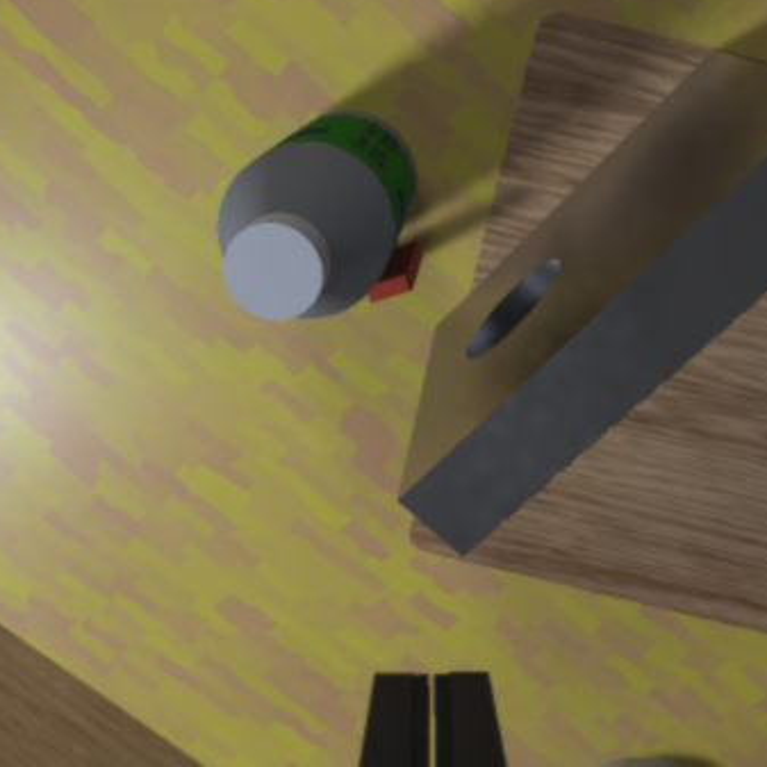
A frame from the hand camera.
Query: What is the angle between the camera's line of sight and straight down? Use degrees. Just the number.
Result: 24
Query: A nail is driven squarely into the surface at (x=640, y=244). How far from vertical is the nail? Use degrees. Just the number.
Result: 90
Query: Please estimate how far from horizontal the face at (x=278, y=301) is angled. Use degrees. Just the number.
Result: 0
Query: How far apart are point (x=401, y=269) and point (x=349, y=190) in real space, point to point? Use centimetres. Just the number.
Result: 7.9
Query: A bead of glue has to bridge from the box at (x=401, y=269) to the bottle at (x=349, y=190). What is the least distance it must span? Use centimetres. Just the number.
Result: 0.5
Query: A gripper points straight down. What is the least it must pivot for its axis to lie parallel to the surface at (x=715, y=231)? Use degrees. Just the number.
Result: 90
